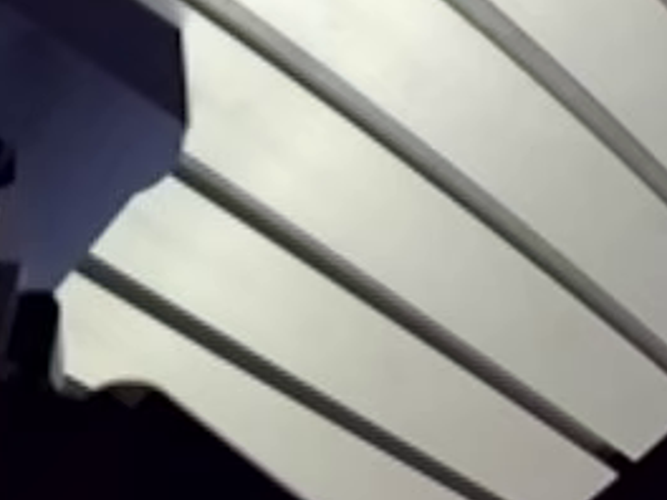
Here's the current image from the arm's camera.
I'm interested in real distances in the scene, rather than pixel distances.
- distance from the point at column 180, row 41 to the point at column 294, row 104: 1.8 in
- the point at column 24, row 109-to-point at column 231, row 316 depth gap: 5.0 in
- distance camera to the point at column 423, row 31: 11.8 in
- camera depth of the point at column 552, row 8: 11.9 in
- depth of the point at column 294, row 104: 12.1 in
